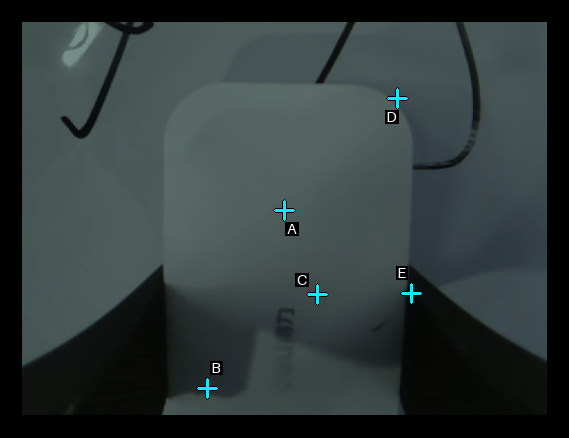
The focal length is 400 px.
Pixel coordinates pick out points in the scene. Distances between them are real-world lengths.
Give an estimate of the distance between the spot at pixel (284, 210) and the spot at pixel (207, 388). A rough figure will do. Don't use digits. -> two inches
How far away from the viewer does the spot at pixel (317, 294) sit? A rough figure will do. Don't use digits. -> four inches
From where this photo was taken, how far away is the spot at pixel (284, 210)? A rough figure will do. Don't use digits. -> four inches
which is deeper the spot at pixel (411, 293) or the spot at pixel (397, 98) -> the spot at pixel (397, 98)
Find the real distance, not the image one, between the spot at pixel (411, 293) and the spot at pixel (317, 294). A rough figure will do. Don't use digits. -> one inch
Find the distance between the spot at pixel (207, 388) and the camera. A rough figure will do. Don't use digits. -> four inches
